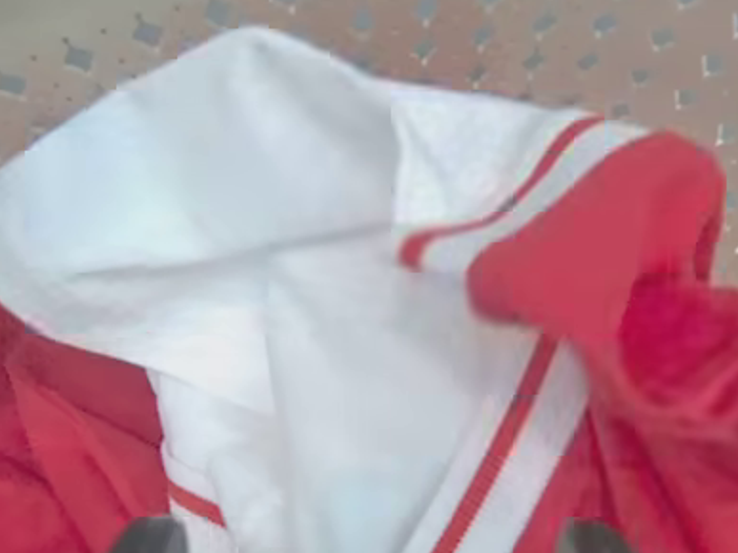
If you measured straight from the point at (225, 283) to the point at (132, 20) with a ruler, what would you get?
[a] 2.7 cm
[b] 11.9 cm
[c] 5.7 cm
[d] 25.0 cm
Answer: [c] 5.7 cm
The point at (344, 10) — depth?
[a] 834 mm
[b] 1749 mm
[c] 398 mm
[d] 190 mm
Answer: [d] 190 mm
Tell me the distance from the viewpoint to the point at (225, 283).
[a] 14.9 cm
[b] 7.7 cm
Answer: [a] 14.9 cm
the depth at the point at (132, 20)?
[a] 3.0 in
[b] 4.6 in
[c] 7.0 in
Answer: [c] 7.0 in
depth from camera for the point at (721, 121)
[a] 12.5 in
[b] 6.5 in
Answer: [b] 6.5 in
